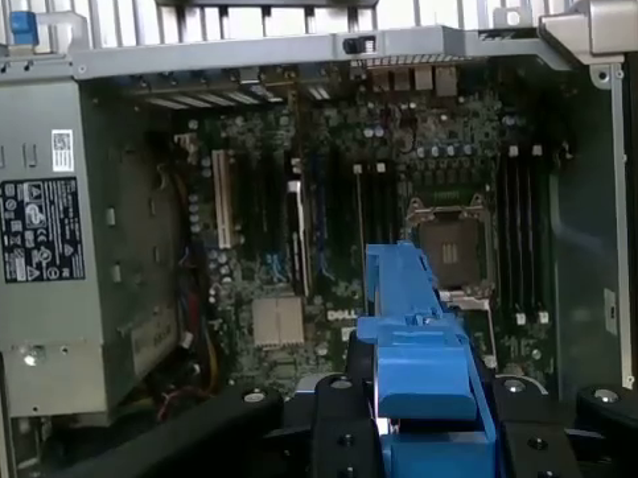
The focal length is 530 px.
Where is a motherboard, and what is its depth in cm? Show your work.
Pixel: (431, 156)
Edges: (189, 231), (548, 227)
Apparent size = √((548 - 189)² + (231 - 227)²) = 359 px
True size ≈ 32.3 cm
Distance = focal length × true size / apparent size = 530 × 32.3 / 359 = 47.7 cm
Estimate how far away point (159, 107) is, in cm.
43.0
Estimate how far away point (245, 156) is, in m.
0.469
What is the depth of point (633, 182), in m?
0.324
